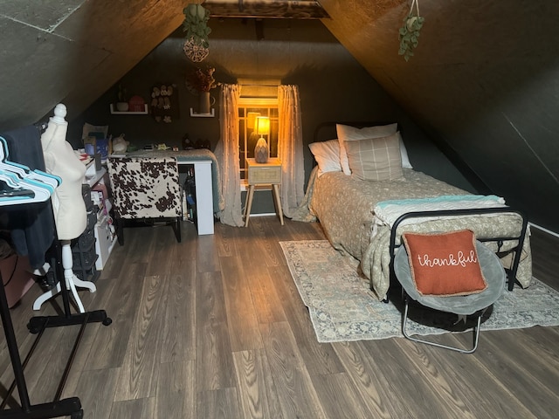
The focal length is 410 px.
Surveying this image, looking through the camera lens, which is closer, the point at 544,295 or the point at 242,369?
the point at 242,369

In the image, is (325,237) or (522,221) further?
(325,237)

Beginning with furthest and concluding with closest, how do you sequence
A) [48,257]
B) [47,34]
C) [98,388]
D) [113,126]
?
[113,126] > [48,257] > [98,388] > [47,34]

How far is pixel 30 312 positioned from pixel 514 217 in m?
3.27

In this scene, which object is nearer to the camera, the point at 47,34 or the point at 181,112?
the point at 47,34

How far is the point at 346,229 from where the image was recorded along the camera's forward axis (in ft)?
11.4

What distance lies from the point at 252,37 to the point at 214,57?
447 millimetres

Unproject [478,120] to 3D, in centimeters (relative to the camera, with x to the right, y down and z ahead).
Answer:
(168, -76, 346)

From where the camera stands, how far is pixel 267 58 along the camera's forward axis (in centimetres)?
430

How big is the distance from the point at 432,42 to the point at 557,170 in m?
1.41

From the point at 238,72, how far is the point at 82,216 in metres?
2.58

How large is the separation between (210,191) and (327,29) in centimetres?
211

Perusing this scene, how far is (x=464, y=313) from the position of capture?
2205 millimetres

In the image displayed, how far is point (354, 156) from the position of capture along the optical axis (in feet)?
13.0

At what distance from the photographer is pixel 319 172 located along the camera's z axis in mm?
4332

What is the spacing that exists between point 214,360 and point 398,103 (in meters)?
3.60

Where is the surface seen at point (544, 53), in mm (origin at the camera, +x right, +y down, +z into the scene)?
(1449, -852, 2234)

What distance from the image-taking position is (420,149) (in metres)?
4.89

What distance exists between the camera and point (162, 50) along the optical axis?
409 centimetres

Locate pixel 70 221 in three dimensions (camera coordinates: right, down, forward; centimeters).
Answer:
(-114, 6, 224)

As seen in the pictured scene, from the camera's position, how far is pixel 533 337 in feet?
8.03

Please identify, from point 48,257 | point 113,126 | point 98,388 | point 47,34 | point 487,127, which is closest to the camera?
point 47,34

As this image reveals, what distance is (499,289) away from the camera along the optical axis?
2357 millimetres
